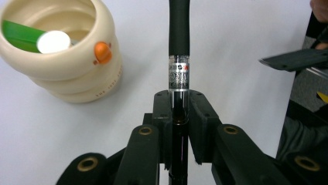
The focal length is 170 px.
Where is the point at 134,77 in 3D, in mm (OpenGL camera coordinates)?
(-41, 21, -240)

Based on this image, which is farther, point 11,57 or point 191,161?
point 191,161

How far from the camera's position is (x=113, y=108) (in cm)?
22.0

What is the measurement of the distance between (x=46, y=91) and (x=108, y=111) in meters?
0.088

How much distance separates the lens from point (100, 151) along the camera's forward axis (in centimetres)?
19.9

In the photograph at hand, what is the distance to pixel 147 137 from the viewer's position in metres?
0.063

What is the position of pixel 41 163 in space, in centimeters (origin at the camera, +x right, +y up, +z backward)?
(-13.8, -8.1, -18.8)

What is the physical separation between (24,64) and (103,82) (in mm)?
74

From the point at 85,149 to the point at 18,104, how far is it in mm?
106

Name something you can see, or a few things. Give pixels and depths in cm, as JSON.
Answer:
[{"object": "pen", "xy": [179, 46], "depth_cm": 7.7}, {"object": "cream holder", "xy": [73, 73], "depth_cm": 14.8}]

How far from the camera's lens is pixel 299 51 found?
14.4 cm

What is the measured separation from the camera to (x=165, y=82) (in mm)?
242

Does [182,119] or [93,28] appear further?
[93,28]

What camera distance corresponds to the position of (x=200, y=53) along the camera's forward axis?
268mm

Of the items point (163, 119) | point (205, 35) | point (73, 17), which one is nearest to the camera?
point (163, 119)

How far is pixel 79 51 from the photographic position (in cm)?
13.8

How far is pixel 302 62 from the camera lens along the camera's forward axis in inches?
5.22

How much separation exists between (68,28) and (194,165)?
221 mm
